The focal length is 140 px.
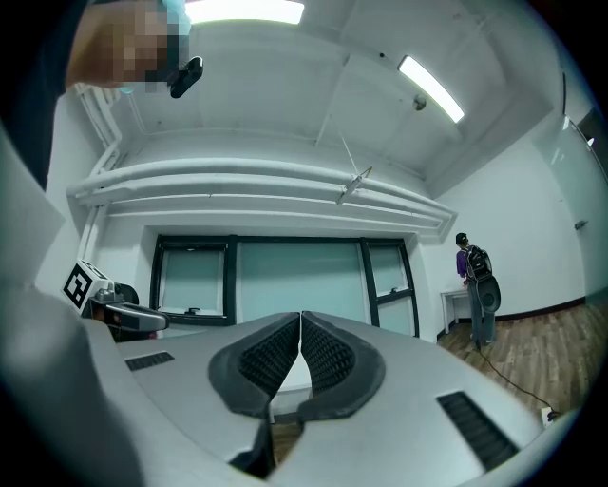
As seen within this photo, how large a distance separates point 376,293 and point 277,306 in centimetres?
132.2

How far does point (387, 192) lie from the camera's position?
1381 millimetres

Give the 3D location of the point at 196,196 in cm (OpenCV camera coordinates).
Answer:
(-106.3, -44.9, 121.4)

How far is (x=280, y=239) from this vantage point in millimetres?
1752

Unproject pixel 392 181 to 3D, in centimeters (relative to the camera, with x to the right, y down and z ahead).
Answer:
(165.9, -110.6, 228.2)

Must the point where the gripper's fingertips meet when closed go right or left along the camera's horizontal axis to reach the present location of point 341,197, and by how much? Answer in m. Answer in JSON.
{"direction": "right", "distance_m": 0.405}

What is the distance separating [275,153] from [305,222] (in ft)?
3.46

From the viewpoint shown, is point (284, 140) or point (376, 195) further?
point (284, 140)

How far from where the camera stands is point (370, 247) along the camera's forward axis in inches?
83.42

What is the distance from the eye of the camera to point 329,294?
172.0cm

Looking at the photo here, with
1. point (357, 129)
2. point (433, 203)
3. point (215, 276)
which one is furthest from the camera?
point (357, 129)

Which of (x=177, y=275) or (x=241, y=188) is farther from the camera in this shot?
(x=177, y=275)

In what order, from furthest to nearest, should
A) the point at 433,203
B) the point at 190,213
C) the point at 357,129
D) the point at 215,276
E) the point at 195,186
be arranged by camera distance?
the point at 357,129, the point at 433,203, the point at 215,276, the point at 190,213, the point at 195,186

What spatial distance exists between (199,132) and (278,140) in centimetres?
124.1

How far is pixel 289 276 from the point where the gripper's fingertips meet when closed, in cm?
161.5

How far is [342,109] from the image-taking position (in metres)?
1.62

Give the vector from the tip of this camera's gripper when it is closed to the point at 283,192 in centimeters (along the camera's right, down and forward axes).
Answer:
(-16.9, -50.4, 118.0)

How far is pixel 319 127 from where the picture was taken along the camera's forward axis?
1.84 m

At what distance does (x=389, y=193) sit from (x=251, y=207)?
4.913ft

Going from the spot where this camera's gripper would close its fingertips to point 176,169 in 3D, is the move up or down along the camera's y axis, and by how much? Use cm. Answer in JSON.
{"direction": "up", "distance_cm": 58.9}

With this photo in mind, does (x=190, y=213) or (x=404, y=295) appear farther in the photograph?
(x=404, y=295)

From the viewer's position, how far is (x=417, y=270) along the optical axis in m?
1.99

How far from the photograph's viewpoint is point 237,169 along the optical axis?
96.2 cm

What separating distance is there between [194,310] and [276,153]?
7.102 ft

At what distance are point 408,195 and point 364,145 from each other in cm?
139.2

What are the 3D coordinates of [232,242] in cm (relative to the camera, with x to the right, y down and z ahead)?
(-81.1, 0.9, 156.3)

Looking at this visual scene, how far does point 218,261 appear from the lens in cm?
151.1
